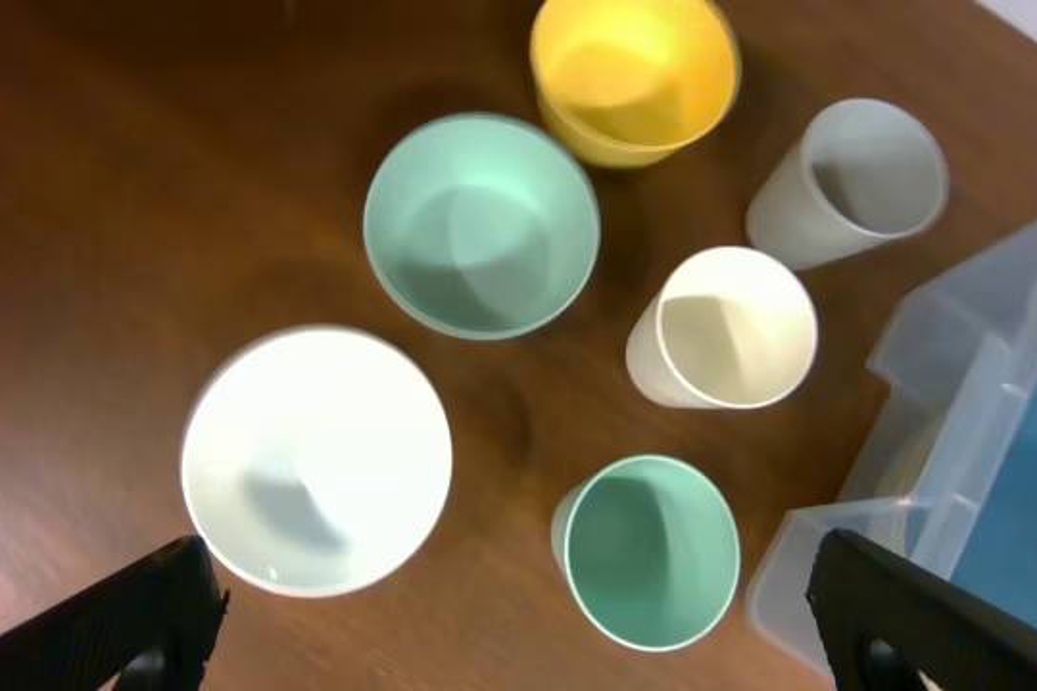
Can I get the width of the green cup near (479, 223)? [inches]
4.7 inches

